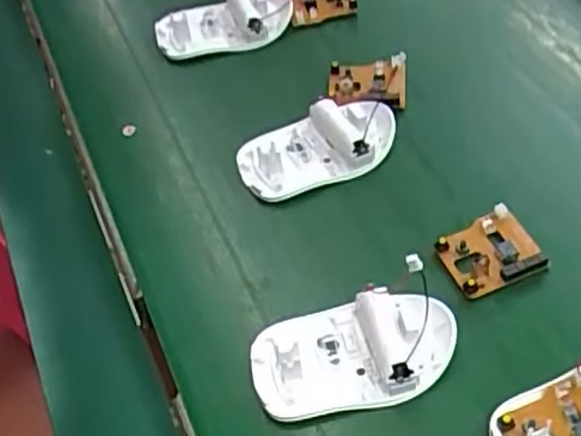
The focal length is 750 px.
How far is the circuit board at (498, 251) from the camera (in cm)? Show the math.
Opposite edges: (450, 278), (529, 233)
Actual size ≈ 4.8 cm
Size in the image = √((529 − 450)² + (278 − 233)²) = 91 px
Depth = focal length × actual size ÷ size in the image = 750 × 4.8 ÷ 91 = 39.6 cm
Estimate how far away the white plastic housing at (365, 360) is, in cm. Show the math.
Opposite edges: (249, 370), (458, 334)
Actual size ≈ 10.1 cm
Size in the image = √((458 − 249)² + (370 − 334)²) = 212 px
Depth = focal length × actual size ÷ size in the image = 750 × 10.1 ÷ 212 = 35.7 cm
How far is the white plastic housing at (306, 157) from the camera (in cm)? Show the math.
Opposite edges: (238, 170), (396, 120)
Actual size ≈ 9.9 cm
Size in the image = √((396 − 238)² + (170 − 120)²) = 166 px
Depth = focal length × actual size ÷ size in the image = 750 × 9.9 ÷ 166 = 44.7 cm
